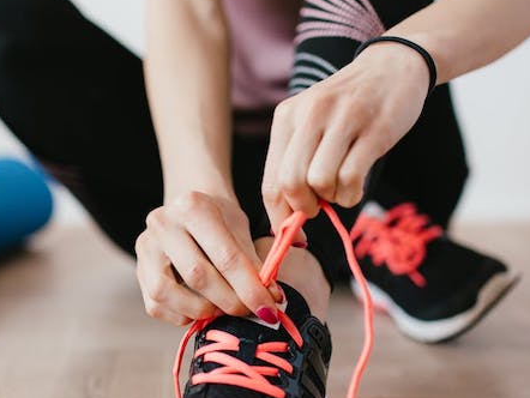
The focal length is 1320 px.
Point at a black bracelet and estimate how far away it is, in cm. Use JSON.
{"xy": [411, 47], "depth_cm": 76.9}
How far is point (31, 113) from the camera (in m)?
1.125
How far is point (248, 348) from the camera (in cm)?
79.1
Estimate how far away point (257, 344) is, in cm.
79.3
